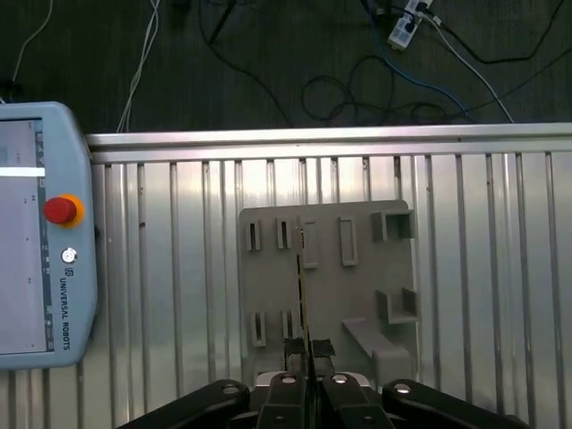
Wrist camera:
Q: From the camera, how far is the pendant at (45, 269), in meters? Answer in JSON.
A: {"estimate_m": 0.390}
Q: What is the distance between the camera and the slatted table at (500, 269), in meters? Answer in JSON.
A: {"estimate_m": 0.444}
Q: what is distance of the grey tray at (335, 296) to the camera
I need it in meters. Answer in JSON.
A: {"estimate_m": 0.428}
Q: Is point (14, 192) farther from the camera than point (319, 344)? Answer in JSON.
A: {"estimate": true}
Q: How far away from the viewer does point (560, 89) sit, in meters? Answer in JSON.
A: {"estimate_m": 1.339}
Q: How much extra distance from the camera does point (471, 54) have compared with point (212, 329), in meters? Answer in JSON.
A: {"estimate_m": 0.897}
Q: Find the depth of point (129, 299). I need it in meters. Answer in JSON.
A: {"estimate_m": 0.426}
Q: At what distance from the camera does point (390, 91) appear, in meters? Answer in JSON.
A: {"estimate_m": 1.306}
